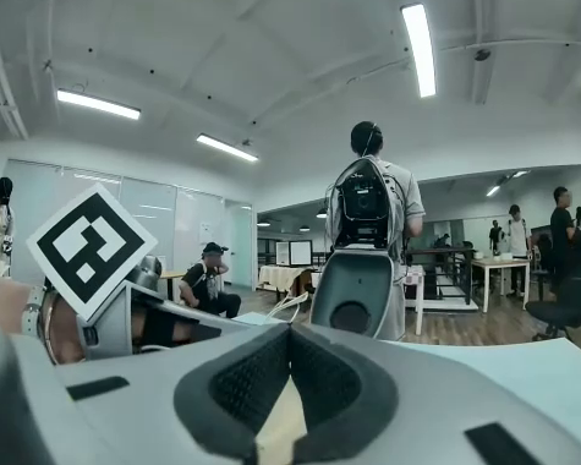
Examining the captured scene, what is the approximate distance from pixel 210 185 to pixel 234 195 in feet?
2.185

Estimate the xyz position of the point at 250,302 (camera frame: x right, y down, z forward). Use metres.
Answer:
(-0.815, 1.421, 3.546)

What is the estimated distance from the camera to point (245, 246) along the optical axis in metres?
4.813

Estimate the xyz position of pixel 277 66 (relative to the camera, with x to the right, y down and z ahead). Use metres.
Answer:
(-0.200, -2.521, 2.263)

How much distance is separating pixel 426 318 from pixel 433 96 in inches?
147.15

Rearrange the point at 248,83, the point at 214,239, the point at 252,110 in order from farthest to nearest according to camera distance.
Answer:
the point at 214,239 → the point at 252,110 → the point at 248,83

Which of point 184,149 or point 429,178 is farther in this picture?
point 184,149

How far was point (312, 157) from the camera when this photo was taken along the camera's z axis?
13.156ft

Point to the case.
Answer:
[280, 427]

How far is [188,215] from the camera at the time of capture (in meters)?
3.593

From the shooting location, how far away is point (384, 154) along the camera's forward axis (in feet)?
10.049

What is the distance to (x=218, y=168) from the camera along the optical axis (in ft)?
13.881

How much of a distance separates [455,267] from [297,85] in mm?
4770

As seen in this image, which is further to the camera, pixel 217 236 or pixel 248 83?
pixel 217 236

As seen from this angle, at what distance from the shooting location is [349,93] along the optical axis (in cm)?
275.0

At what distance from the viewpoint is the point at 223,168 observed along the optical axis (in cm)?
433.6

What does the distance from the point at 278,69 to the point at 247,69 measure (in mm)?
469

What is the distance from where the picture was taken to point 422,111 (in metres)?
2.593
